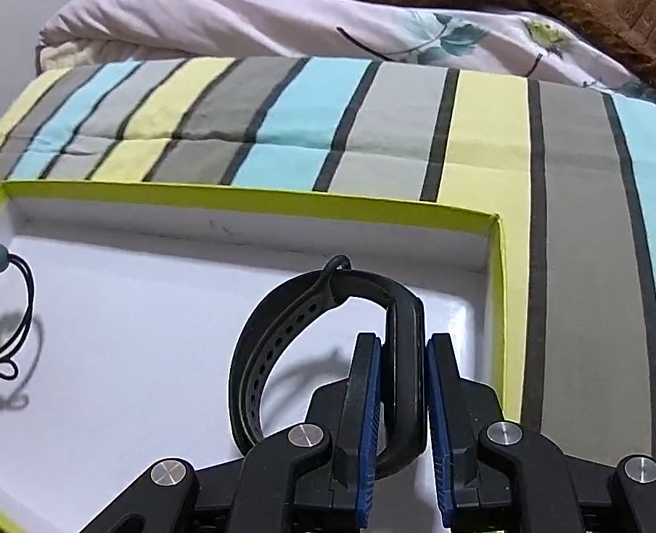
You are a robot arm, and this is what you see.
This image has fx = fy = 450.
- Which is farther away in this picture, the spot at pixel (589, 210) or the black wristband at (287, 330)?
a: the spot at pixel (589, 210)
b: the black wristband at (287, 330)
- a: the spot at pixel (589, 210)
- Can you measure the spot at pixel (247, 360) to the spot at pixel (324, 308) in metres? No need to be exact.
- 0.03 m
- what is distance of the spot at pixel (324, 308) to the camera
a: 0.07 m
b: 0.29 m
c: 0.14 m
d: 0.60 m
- c: 0.14 m
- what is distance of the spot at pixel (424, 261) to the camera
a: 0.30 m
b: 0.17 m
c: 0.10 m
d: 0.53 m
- b: 0.17 m
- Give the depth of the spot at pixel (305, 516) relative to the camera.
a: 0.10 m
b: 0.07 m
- b: 0.07 m
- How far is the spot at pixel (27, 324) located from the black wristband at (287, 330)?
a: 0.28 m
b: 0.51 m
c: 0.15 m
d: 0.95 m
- c: 0.15 m
